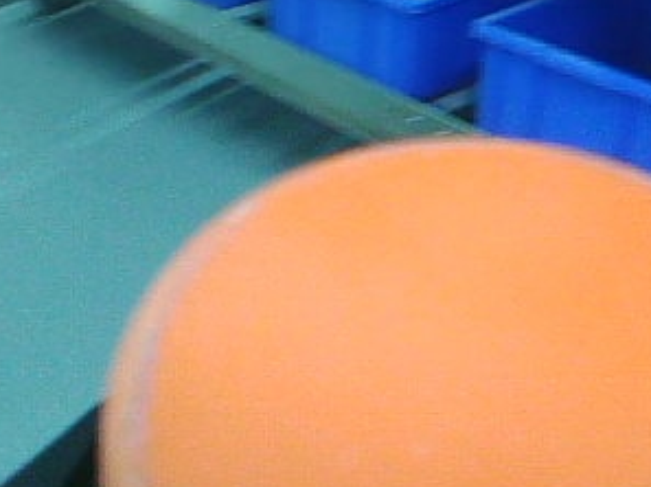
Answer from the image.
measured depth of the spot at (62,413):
1633 mm
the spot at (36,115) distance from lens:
2345 mm
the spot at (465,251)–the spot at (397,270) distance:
6 mm
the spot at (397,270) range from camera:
90 mm
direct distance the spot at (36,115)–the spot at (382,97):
1021 mm
